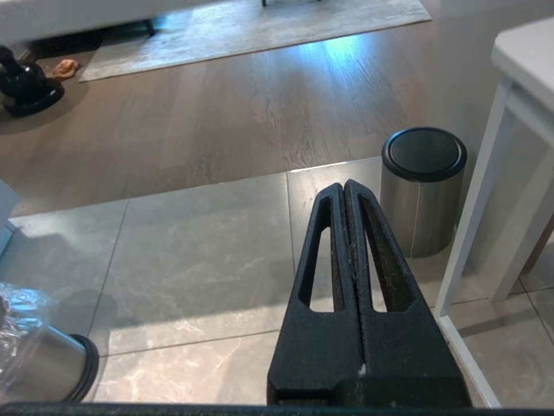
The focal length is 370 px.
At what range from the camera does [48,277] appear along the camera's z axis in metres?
1.234

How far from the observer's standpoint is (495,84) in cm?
69.7

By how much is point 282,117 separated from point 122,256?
0.812 meters

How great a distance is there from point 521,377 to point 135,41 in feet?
8.234

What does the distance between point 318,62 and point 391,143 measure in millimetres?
1045

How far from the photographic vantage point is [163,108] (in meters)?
1.770

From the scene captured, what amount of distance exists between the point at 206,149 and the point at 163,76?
0.707m

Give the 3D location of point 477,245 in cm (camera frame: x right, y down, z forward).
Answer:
(51.6, 9.7, 90.4)

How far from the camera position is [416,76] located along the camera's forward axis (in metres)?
1.578

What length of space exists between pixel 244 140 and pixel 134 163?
17.72 inches

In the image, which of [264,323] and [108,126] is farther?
[108,126]

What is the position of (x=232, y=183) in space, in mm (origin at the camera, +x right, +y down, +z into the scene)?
(-158, -87, 1353)

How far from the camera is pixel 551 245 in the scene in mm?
950

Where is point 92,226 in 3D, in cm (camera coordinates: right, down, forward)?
(-63.9, 6.4, 134.8)

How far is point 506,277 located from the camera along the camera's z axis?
81.2 centimetres

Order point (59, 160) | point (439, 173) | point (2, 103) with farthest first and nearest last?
point (2, 103), point (59, 160), point (439, 173)

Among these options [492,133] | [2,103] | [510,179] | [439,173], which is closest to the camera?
[492,133]

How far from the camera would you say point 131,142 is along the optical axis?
164.0cm

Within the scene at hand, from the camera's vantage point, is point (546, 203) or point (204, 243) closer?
point (546, 203)

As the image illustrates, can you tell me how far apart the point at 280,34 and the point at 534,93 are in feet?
6.430

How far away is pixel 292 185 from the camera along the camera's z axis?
50.54 inches

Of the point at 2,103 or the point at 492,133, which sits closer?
the point at 492,133

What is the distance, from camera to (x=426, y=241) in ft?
3.183
